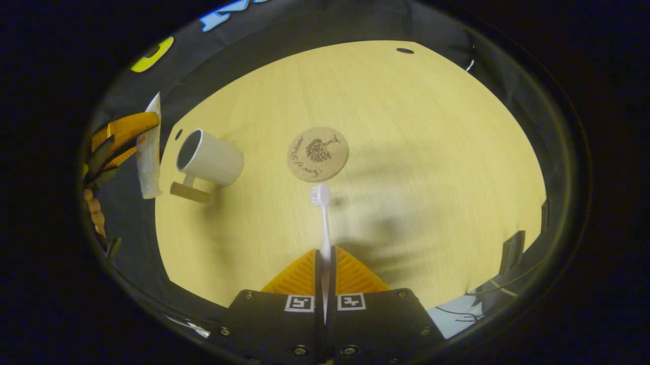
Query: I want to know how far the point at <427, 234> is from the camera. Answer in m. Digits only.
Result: 0.179
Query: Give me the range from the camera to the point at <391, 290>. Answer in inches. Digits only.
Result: 2.9
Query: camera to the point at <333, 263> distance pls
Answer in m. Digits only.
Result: 0.122
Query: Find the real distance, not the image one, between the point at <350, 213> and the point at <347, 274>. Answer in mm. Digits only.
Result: 122
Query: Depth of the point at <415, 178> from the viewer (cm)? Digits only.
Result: 19.8
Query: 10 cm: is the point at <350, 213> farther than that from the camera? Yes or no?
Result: yes
